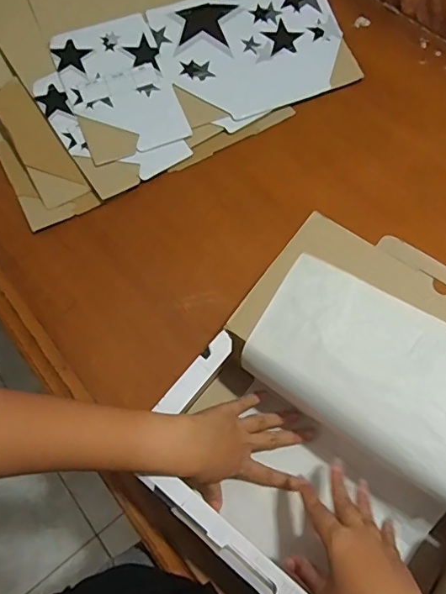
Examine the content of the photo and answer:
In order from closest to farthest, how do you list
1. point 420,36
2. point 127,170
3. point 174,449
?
point 174,449
point 127,170
point 420,36

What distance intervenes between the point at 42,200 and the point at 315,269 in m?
0.397

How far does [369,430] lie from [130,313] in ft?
0.998

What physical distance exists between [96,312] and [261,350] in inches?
9.37

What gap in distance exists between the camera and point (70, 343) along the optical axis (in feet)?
1.837

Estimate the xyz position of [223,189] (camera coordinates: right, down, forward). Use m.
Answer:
(0.001, -0.141, 0.623)

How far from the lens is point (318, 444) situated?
48.1cm

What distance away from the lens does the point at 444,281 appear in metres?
0.421

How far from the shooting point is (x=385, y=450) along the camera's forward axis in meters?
0.388

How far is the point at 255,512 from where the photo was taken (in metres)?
0.462

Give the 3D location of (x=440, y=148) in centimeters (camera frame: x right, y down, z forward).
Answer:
(29.2, -20.0, 63.1)

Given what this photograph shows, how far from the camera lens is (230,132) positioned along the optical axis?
2.212ft

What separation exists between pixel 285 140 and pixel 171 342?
32.2 cm

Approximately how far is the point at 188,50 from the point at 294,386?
20.56 inches

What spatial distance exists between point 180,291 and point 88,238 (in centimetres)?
14.5

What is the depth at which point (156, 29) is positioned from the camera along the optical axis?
68.0 cm

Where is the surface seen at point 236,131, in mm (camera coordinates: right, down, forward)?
(20, -235, 675)

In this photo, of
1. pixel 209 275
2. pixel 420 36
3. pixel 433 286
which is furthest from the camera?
pixel 420 36

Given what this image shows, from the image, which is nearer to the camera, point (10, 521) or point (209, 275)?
point (209, 275)

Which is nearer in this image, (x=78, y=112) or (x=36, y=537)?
(x=78, y=112)

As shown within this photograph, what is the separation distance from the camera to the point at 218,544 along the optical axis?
365mm

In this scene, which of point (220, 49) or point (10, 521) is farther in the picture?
point (10, 521)

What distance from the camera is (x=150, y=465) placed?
14.42 inches
